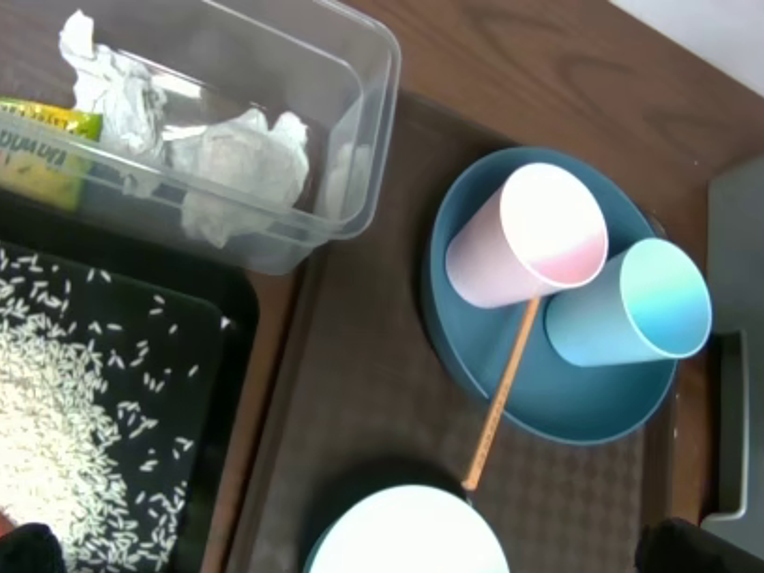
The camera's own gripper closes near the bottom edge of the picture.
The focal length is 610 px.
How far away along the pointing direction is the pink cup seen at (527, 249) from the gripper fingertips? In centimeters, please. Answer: 27.2
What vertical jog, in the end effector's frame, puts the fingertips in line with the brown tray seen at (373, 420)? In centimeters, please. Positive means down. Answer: 14.0
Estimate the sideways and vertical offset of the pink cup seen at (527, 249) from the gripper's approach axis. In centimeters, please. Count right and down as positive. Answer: [10.5, 3.8]
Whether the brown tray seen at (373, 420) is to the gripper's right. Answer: Yes
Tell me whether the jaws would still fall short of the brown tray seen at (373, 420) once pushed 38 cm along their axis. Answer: No
